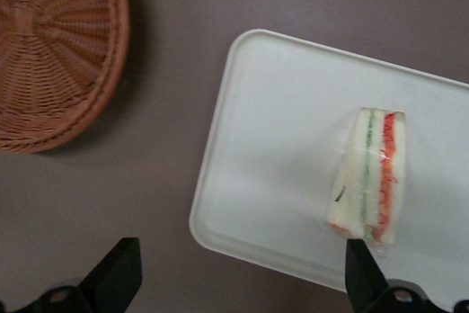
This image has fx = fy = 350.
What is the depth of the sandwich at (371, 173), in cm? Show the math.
Real size ≈ 7.0 cm
Edge pixels: (339, 167), (404, 181)
Apparent size = √((404 − 339)² + (181 − 167)²) = 66 px
Distance from the camera = focal length × real size ÷ apparent size = 350 × 7.0 ÷ 66 = 37.1 cm
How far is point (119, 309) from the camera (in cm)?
12.7
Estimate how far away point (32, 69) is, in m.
0.411
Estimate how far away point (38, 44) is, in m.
0.404
